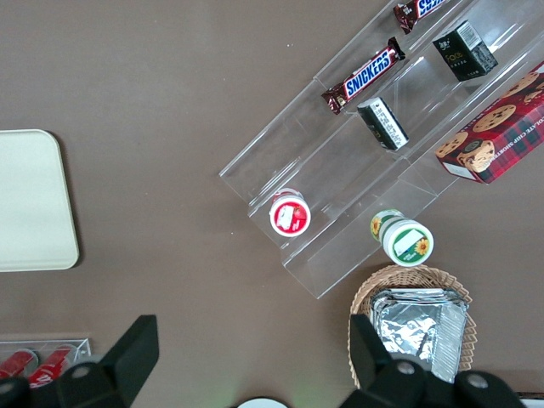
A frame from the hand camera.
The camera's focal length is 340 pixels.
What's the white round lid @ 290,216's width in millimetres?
49 mm
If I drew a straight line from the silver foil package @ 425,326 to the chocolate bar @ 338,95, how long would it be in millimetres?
415 mm
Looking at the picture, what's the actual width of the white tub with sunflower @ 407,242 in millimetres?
46 mm
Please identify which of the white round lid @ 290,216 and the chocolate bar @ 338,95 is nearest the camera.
the white round lid
